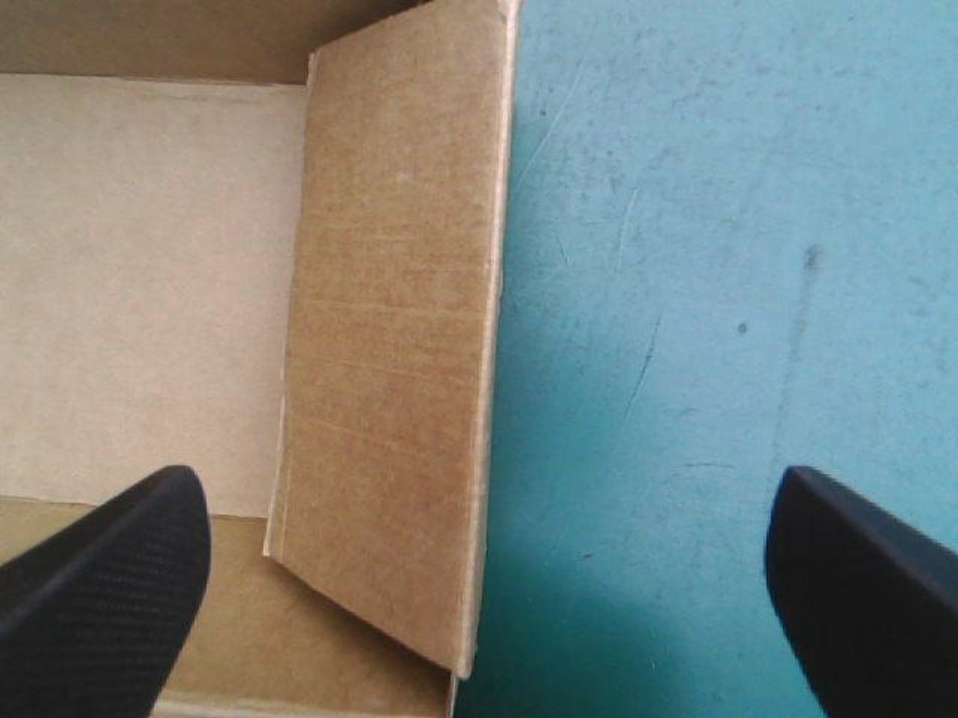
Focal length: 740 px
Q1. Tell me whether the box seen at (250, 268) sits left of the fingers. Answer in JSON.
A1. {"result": true}

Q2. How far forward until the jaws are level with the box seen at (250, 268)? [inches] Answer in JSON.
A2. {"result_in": 7.4}

